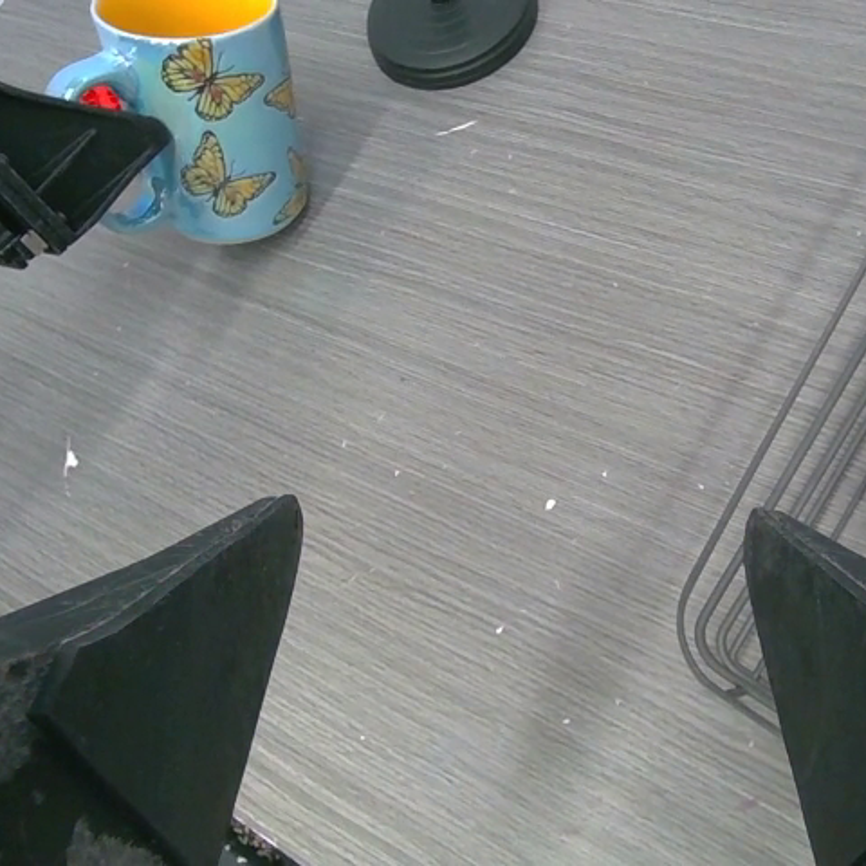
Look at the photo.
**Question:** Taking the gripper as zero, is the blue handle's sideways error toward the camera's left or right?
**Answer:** left

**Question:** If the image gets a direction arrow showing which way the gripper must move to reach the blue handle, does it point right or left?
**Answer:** left

